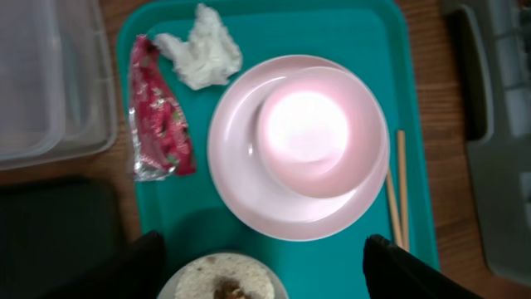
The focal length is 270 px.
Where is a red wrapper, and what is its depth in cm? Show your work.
Pixel: (158, 120)
Endpoints: (142, 35), (166, 175)
Size in pixels = sqrt((166 - 142)^2 + (175 - 35)^2) = 142 px
Actual size: about 12.9 cm
Depth = focal length * actual size / size in pixels = 270 * 12.9 / 142 = 24.5 cm
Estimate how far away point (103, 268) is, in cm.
6.5
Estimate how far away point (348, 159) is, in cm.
28.6
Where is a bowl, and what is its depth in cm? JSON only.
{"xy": [321, 133], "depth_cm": 28.8}
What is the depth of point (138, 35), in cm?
26.3
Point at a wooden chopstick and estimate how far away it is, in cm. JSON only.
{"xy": [401, 135], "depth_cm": 30.3}
